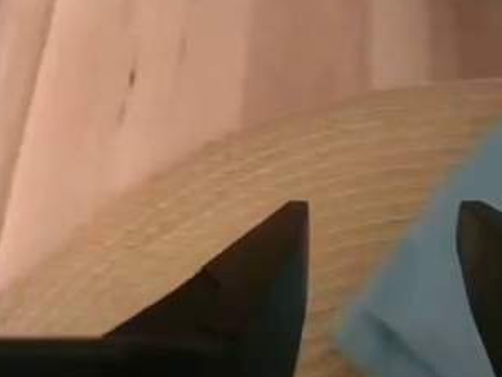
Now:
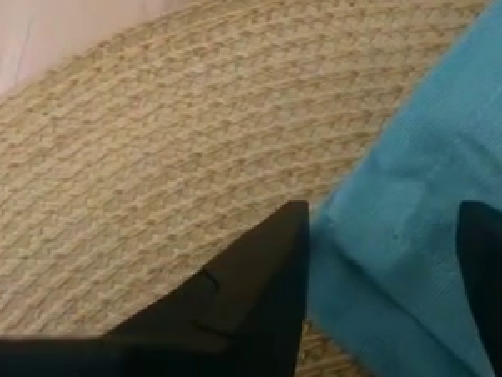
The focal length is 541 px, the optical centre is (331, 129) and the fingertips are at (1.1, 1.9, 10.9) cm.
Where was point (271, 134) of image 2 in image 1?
[324, 221]
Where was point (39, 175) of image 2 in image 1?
[148, 255]
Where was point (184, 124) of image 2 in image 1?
[258, 213]
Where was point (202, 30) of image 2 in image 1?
[270, 140]
